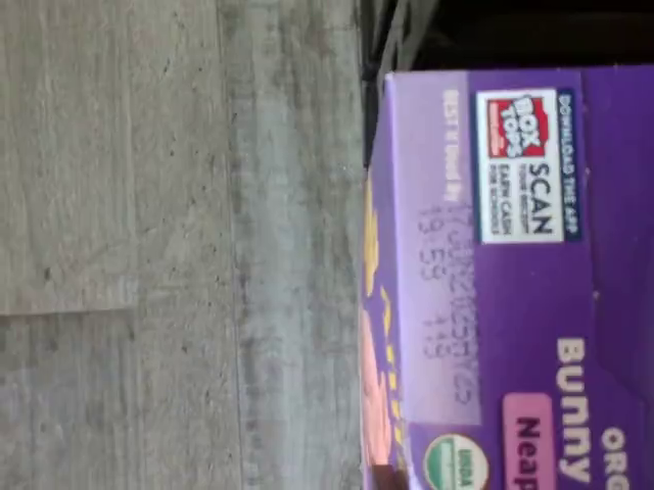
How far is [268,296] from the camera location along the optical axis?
1.238ft

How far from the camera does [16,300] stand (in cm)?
37.1

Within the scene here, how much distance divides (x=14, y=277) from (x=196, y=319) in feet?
0.363

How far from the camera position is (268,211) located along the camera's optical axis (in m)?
0.380

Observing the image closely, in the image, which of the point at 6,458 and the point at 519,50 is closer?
the point at 519,50

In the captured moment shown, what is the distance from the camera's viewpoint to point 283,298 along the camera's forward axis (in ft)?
1.239

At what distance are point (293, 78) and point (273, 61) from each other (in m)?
0.016

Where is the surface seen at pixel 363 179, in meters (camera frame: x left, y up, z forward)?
(-0.017, 0.048, 0.384)

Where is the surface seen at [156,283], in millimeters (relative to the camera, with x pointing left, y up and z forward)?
(109, -16, 374)

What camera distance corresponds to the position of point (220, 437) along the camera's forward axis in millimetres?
372

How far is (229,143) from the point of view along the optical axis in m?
0.380

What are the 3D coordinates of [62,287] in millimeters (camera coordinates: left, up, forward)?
(164, -19, 372)

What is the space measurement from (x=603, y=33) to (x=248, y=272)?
228 mm

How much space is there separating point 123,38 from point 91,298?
0.525ft

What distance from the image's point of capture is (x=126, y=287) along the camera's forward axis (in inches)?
14.69

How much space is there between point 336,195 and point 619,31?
0.591ft

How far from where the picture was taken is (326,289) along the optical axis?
0.379 m

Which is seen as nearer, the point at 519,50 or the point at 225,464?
the point at 519,50

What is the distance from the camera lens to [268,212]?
0.380 meters

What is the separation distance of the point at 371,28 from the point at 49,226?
0.734ft

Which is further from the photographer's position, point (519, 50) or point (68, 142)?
point (68, 142)
